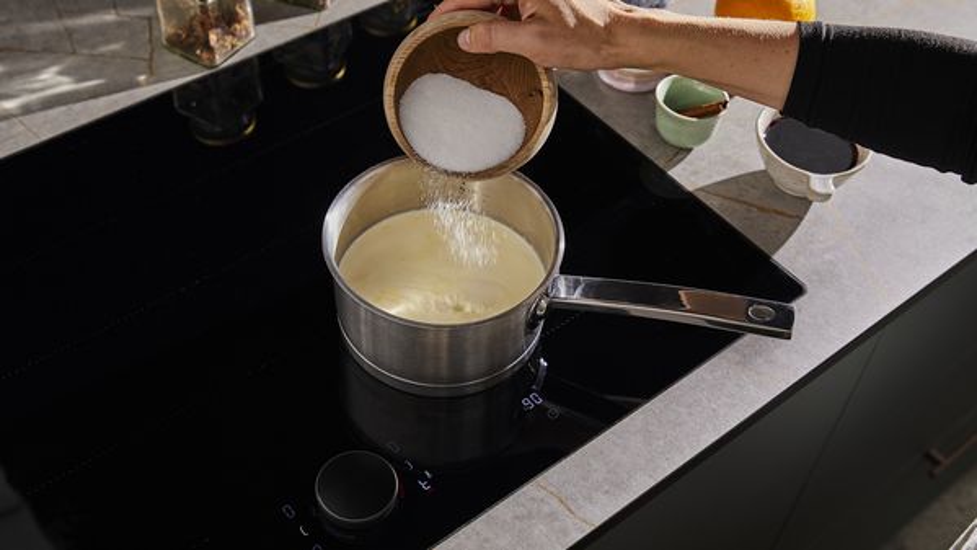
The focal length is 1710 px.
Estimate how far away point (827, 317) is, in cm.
125.3
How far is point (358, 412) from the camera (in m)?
1.177
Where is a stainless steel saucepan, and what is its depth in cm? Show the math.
Pixel: (519, 322)
Edge pixels: (330, 270), (793, 319)
Size in the image = √((793 - 330)² + (319 - 270)²) = 466 px
Real size ≈ 32.1 cm
Distance = focal length × real size / size in the image = 1710 × 32.1 / 466 = 117.8 cm
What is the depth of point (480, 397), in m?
1.191
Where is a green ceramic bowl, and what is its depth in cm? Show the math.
Pixel: (679, 102)
Edge pixels: (684, 77), (687, 147)
Size in the image = √((687 - 684)² + (147 - 77)²) = 70 px
Real size ≈ 5.6 cm
Distance = focal length × real size / size in the image = 1710 × 5.6 / 70 = 136.8 cm
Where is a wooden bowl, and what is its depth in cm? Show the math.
Pixel: (478, 74)
Edge pixels: (397, 49), (552, 121)
Size in the image = √((552 - 397)² + (121 - 49)²) = 171 px
Real size ≈ 11.7 cm
Distance = focal length × real size / size in the image = 1710 × 11.7 / 171 = 117.0 cm
